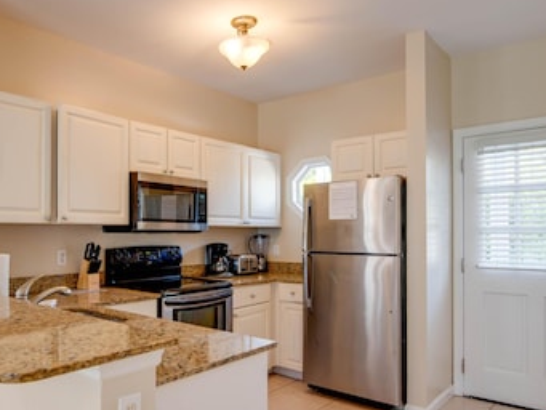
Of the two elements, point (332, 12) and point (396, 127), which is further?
point (396, 127)

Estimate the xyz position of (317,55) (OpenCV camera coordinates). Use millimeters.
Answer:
(310, -1159, 3775)

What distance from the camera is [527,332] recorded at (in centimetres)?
372

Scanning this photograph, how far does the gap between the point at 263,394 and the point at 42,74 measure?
8.64 feet

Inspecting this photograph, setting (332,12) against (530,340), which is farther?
(530,340)

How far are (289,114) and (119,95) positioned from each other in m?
1.92

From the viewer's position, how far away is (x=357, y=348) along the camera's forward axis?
3.53 meters

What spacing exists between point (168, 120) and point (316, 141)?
150 cm

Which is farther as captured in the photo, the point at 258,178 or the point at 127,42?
the point at 258,178

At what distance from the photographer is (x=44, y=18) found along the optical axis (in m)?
2.80

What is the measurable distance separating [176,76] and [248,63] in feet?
4.47

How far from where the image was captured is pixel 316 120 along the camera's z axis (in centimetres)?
473

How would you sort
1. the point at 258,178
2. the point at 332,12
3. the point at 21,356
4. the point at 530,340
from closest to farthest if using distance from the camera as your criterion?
the point at 21,356 < the point at 332,12 < the point at 530,340 < the point at 258,178

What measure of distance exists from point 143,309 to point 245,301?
1164mm

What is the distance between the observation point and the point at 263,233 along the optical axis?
16.3 feet

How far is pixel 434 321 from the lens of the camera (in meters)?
3.55

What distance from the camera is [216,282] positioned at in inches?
139

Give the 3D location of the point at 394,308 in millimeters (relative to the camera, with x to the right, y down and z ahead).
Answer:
(819, 735, 3430)

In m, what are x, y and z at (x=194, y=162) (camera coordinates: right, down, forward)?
(-0.68, -0.36, 3.83)

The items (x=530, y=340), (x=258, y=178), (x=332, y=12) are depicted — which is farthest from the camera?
(x=258, y=178)

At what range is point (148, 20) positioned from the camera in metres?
2.94

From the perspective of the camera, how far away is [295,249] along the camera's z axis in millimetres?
4775

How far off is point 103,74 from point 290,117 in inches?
81.8
